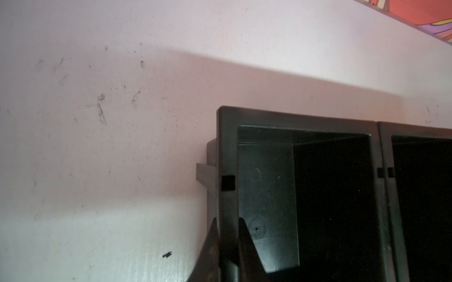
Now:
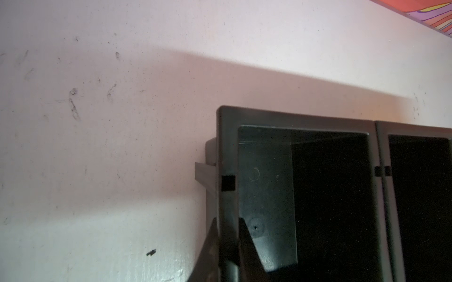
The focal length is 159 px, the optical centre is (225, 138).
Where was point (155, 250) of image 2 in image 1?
[170, 252]
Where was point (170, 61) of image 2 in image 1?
[190, 70]
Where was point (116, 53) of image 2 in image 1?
[141, 61]
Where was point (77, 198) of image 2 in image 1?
[100, 198]
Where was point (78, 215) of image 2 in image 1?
[101, 215]
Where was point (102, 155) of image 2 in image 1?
[125, 158]
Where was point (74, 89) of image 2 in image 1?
[102, 95]
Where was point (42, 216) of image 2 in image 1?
[69, 214]
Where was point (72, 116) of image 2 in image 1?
[99, 120]
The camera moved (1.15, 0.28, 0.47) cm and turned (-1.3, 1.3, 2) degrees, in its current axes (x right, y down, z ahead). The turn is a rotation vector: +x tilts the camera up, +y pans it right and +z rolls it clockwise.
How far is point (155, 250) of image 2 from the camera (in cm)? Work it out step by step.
In image 1: (170, 252)
Lens distortion: small, but non-square pixels can throw off triangulation
Depth by eye ≈ 12.9 cm
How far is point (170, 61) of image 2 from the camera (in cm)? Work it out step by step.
In image 1: (190, 70)
Lens distortion: small, but non-square pixels can throw off triangulation
Depth by eye ≈ 14.6 cm
